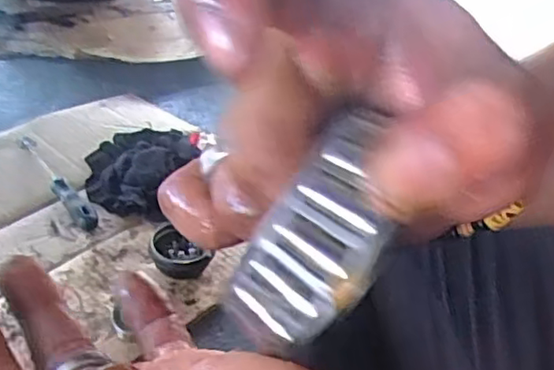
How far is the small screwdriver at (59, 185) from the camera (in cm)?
82.7
